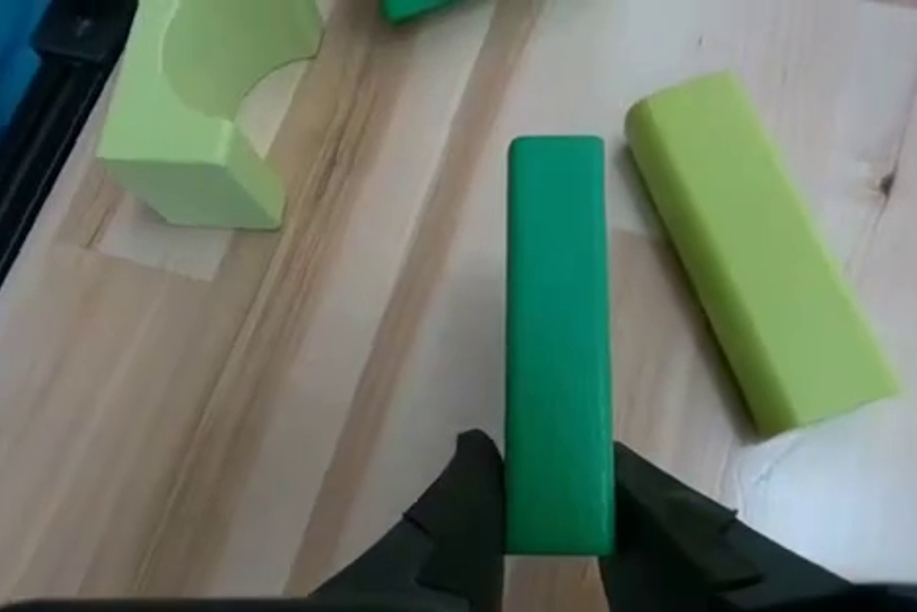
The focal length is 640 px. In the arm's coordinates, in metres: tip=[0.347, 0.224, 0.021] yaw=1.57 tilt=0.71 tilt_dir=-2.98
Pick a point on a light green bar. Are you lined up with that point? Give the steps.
Light green bar: pixel (759, 246)
Where the gripper would land if it went straight down: (551, 465)
Gap right in the picture ≈ 0.042 m
Gap up in the picture ≈ 0.043 m
Picture right, in the arm's axes = (cos(yaw), sin(yaw)) = (cos(1.57), sin(1.57)) = (0.001, 1.000)
Picture up, in the arm's axes = (-sin(yaw), cos(yaw)) = (-1.000, 0.001)
Move = gap right × picture right + gap up × picture up = 0.042 × (0.001, 1.000) + 0.043 × (-1.000, 0.001) = (-0.043, 0.042) m
Goal = tip + move = (0.347, 0.224) + (-0.043, 0.042) = (0.304, 0.266) m
Distance to move = √((-0.043)² + 0.042²) = 0.060 m
Lined up (within 0.02 m)? 0.060 ≥ 0.02, so no
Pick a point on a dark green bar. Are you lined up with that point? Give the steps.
Dark green bar: pixel (561, 326)
Where the gripper would land if it went straight down: (551, 465)
Gap right in the picture ≈ 0.003 m
Gap up in the picture ≈ 0.014 m
Picture right, in the arm's axes = (cos(yaw), sin(yaw)) = (cos(1.57), sin(1.57)) = (0.001, 1.000)
Picture up, in the arm's axes = (-sin(yaw), cos(yaw)) = (-1.000, 0.001)
Move = gap right × picture right + gap up × picture up = 0.003 × (0.001, 1.000) + 0.014 × (-1.000, 0.001) = (-0.014, 0.003) m
Goal = tip + move = (0.347, 0.224) + (-0.014, 0.003) = (0.333, 0.227) m
Distance to move = √((-0.014)² + 0.003²) = 0.014 m
Lined up (within 0.02 m)? 0.014 < 0.02, so yes
